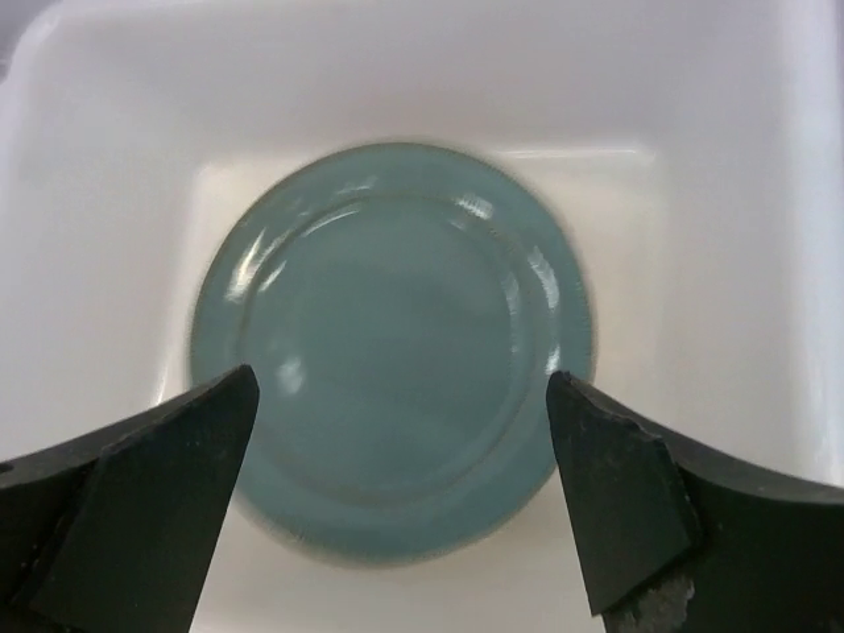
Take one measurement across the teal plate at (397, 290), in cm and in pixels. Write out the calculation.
Physical size: about 21.0 cm
Edge pixels: (318, 162), (475, 536)
Size in pixels = sqrt((475 - 318)^2 + (536 - 162)^2) = 406 px
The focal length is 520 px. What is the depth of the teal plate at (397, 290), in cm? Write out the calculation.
Depth = focal length * physical size / size in pixels = 520 * 21.0 / 406 = 26.9 cm
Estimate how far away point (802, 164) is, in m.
0.170
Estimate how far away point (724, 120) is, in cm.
20.9
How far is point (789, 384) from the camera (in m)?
0.161
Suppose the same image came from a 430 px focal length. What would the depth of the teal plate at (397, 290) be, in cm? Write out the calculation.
Depth = focal length * physical size / size in pixels = 430 * 21.0 / 406 = 22.2 cm
